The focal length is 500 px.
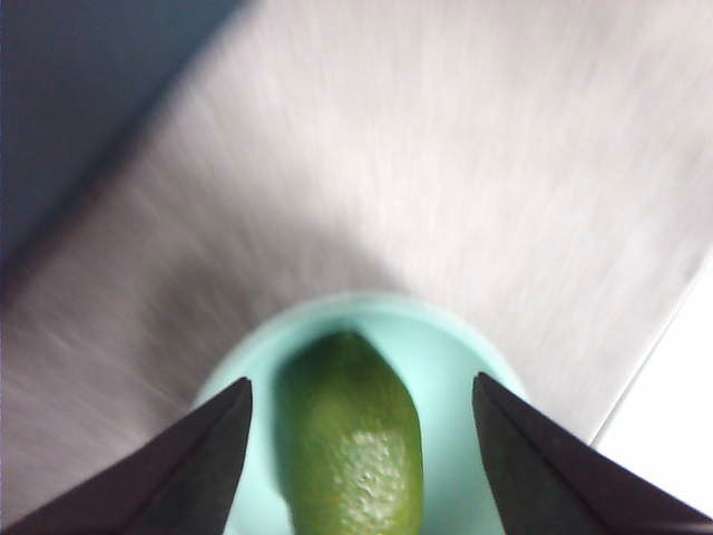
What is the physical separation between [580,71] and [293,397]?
0.212 m

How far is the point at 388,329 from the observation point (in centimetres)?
19.7

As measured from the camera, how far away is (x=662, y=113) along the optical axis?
10.44 inches

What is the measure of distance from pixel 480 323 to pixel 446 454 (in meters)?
0.061

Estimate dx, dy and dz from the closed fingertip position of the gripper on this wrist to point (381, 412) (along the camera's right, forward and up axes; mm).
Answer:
(5, 52, -20)

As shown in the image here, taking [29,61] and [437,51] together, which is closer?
[29,61]

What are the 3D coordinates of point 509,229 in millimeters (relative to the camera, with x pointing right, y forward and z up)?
(70, 244, 19)

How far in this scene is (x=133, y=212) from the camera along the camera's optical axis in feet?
0.689

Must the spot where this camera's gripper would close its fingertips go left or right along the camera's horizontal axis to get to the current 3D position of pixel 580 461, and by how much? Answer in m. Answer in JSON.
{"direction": "right", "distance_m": 0.034}

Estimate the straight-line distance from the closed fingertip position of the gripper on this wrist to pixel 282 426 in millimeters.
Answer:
78

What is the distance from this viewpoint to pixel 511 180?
0.806 feet

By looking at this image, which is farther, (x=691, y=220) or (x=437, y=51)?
(x=691, y=220)

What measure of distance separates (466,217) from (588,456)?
0.166 meters

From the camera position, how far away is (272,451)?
0.676ft

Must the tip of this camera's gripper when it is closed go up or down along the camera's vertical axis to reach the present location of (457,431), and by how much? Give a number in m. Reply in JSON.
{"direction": "down", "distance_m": 0.037}

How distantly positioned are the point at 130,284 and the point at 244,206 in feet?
0.184

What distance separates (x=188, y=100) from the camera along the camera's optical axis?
0.217 metres

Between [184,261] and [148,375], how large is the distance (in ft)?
0.159

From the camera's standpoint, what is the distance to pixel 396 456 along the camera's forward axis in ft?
0.566

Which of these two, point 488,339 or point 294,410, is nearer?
point 294,410

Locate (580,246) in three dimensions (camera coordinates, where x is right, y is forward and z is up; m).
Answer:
(0.107, 0.250, 0.011)

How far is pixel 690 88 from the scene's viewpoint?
0.270 m

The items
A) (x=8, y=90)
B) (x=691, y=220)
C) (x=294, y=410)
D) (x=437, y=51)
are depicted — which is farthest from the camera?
(x=691, y=220)

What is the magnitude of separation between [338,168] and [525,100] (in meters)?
0.101

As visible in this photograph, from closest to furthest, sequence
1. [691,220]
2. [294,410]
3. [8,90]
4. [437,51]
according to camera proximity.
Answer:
[294,410]
[8,90]
[437,51]
[691,220]

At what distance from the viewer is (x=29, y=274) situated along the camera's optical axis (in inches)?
7.89

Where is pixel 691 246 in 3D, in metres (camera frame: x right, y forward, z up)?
(0.169, 0.263, 0.011)
